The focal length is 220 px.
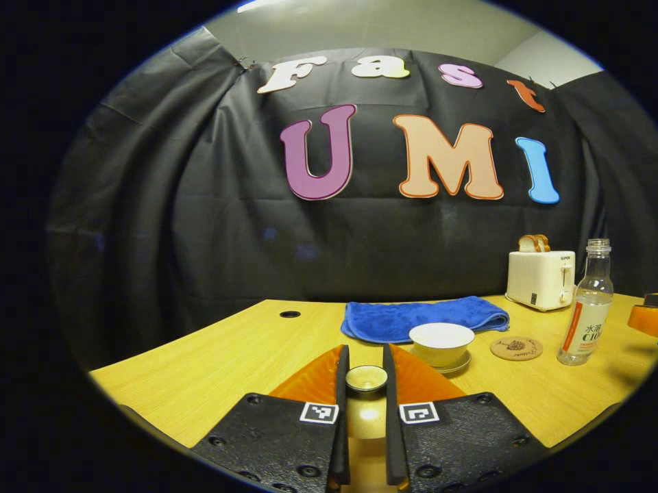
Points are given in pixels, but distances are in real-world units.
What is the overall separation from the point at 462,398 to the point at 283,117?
0.874m

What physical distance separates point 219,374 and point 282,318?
27.8 centimetres

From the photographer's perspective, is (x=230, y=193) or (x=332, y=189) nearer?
(x=332, y=189)

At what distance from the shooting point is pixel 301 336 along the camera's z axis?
1.241 ft

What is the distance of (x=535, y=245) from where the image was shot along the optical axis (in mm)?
365

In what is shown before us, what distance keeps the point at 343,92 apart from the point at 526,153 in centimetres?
71.3

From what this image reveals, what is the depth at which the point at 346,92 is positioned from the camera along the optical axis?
60.6 centimetres

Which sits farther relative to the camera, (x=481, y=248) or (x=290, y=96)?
(x=290, y=96)

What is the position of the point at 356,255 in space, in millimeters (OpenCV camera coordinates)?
(77, 28, 619)

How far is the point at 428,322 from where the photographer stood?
34.8 cm

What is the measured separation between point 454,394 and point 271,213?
67.4 cm

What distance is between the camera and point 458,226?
21.27 inches

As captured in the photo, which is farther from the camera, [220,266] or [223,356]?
[220,266]

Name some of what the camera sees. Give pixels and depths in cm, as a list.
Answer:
- teacup lid [367, 378]: 9.1 cm

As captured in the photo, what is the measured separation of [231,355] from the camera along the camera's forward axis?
0.283 meters

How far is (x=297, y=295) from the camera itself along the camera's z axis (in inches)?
26.38

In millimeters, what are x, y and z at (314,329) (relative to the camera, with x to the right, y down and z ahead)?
(-35, 191, 421)

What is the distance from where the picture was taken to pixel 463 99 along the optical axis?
1.696ft
